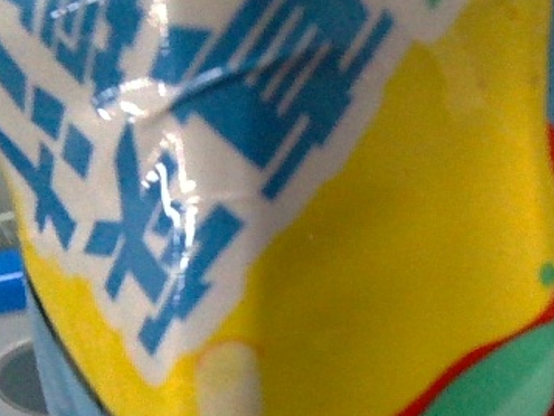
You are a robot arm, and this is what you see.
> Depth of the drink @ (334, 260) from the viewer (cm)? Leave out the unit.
6.1
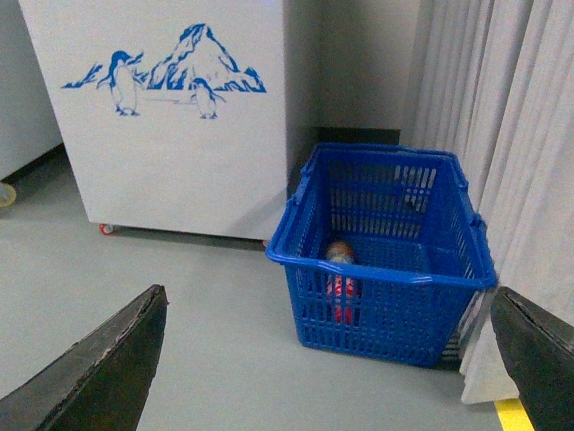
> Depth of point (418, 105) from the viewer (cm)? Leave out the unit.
117.5
